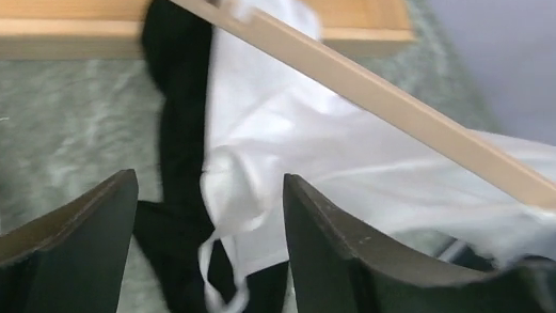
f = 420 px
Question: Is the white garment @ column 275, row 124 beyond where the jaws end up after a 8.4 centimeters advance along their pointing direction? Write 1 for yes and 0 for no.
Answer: 1

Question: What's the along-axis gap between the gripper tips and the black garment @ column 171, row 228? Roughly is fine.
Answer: about 9 centimeters

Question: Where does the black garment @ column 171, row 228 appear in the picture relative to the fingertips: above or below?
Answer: below

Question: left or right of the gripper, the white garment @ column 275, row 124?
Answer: right

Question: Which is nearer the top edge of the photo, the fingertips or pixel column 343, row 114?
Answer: pixel column 343, row 114

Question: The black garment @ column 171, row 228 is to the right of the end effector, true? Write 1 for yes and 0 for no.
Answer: 0

